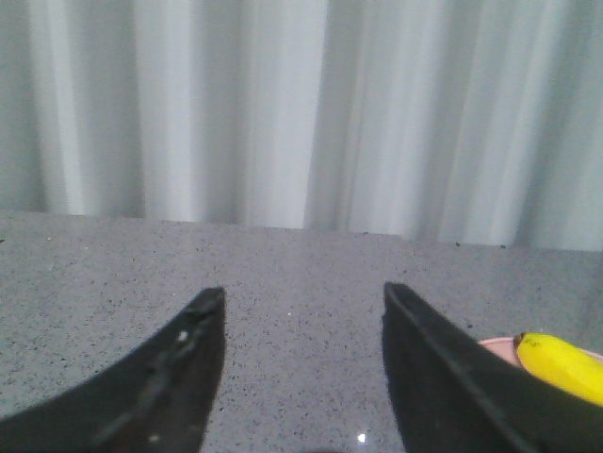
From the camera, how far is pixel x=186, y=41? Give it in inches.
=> The depth is 22.2 inches.
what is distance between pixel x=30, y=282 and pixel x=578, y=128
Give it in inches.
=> About 27.0 inches, straight-line.
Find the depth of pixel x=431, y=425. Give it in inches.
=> About 3.7 inches.
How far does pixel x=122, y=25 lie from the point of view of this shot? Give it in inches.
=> Its depth is about 23.1 inches.
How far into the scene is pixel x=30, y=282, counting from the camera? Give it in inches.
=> Around 18.5 inches.
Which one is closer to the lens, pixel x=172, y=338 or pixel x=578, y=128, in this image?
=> Pixel x=172, y=338.
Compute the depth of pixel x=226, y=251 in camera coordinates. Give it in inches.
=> Maybe 22.2 inches.
